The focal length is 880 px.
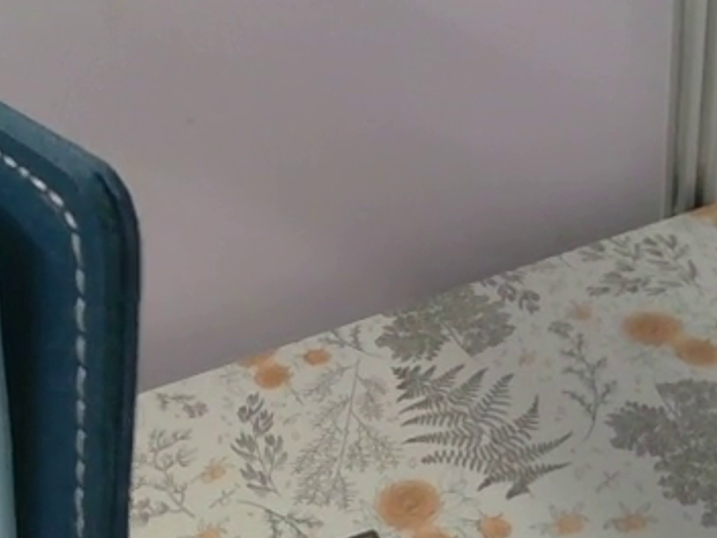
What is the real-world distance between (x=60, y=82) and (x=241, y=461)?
0.967 feet

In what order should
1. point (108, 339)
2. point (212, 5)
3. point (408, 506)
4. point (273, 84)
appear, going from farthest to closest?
point (273, 84) > point (212, 5) > point (408, 506) > point (108, 339)

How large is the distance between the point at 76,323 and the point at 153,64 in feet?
1.887

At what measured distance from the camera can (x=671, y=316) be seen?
2.225 ft

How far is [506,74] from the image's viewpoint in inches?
28.23

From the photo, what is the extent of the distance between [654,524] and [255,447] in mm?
267

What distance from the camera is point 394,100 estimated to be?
69.4 centimetres

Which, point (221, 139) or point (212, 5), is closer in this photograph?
point (212, 5)

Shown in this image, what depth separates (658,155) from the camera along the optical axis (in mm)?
805

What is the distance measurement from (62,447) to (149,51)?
0.573 meters

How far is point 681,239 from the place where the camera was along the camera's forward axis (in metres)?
0.760

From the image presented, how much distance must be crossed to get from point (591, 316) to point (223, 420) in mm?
293

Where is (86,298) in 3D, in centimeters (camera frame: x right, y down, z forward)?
(-2.4, 0.3, 7.4)

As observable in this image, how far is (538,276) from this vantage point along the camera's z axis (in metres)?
0.748

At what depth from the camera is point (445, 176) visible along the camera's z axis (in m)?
0.741

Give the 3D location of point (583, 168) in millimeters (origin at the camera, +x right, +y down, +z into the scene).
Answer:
(191, -85, 784)

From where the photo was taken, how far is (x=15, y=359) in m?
0.080

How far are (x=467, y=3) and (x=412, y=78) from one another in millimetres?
67

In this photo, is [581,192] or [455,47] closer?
[455,47]

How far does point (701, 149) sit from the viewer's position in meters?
0.794

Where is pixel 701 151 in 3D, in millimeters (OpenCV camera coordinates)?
(292, -99, 794)

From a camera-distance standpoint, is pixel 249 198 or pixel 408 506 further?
pixel 249 198

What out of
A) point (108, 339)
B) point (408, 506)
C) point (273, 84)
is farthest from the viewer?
point (273, 84)
